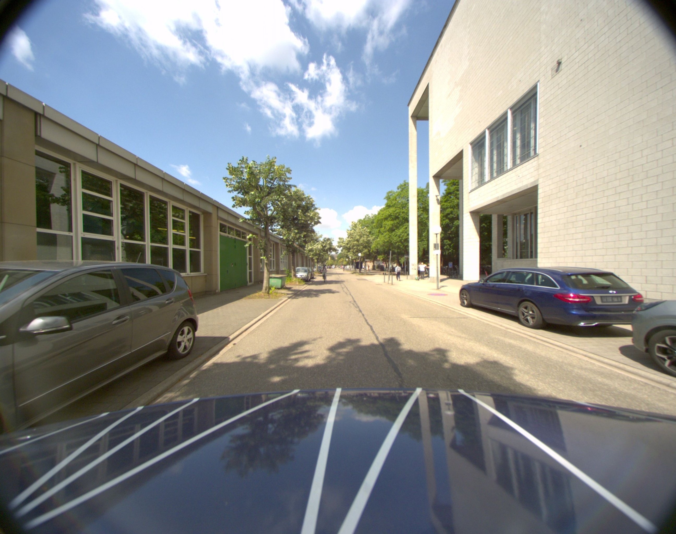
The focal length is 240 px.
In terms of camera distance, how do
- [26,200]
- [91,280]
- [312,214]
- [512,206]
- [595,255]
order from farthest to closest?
[312,214] → [512,206] → [595,255] → [26,200] → [91,280]

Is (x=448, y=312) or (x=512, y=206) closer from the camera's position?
(x=448, y=312)

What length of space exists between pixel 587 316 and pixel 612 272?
160 inches

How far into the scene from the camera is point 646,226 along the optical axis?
6272 mm

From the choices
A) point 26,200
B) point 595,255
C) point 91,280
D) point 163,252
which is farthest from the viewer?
point 163,252

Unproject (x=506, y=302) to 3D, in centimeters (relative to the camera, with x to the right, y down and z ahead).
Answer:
(449, 89, 637)

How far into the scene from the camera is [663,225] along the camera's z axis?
234 inches

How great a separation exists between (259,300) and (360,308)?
4883 mm

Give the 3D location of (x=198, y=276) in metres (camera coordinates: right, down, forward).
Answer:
(-7.03, 0.36, 11.84)

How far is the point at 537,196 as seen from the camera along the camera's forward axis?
35.6 feet

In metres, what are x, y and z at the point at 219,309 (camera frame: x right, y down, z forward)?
(-4.59, 1.50, 9.08)

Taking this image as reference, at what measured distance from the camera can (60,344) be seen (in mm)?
2095

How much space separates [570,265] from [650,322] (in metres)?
6.15

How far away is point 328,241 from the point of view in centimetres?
4565

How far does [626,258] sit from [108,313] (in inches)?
453

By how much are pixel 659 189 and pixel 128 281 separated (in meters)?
11.5

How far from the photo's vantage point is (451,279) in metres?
24.8

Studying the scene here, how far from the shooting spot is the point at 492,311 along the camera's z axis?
23.0 ft

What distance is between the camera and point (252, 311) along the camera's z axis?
851 cm

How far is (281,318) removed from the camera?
7703 millimetres

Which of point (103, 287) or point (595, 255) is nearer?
point (103, 287)

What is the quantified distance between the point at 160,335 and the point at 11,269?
409cm

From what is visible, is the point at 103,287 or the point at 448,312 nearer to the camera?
the point at 103,287
